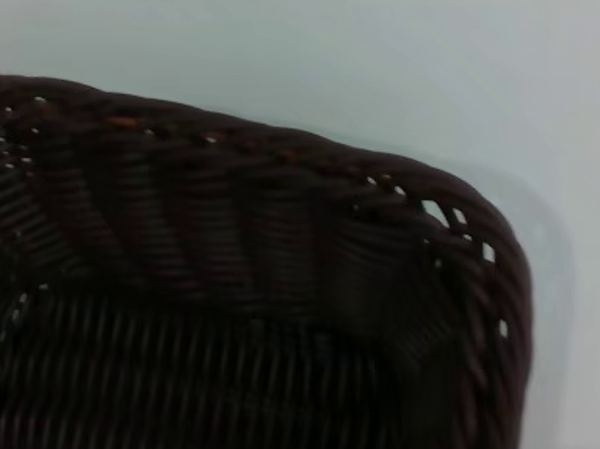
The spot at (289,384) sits 31.9 cm from the camera.
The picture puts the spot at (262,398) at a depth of 31.9 cm.
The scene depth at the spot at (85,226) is 30.3 cm.
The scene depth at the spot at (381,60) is 36.2 cm.
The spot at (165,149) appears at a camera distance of 25.0 cm.
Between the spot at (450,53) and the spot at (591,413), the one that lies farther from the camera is the spot at (450,53).
